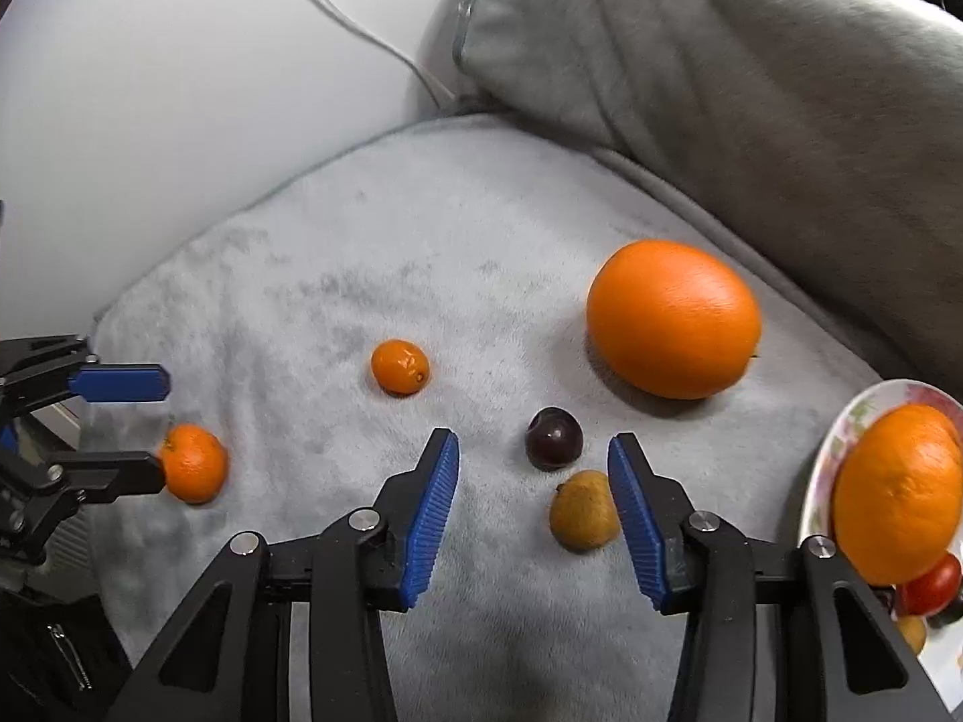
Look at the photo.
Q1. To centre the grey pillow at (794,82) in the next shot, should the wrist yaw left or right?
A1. Right.

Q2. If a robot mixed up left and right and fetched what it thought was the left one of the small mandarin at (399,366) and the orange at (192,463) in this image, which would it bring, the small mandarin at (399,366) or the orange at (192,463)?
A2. The small mandarin.

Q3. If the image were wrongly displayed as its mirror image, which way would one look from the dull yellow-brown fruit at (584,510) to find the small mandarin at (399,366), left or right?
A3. Right.

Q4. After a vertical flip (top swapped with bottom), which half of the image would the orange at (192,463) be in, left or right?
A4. Left.

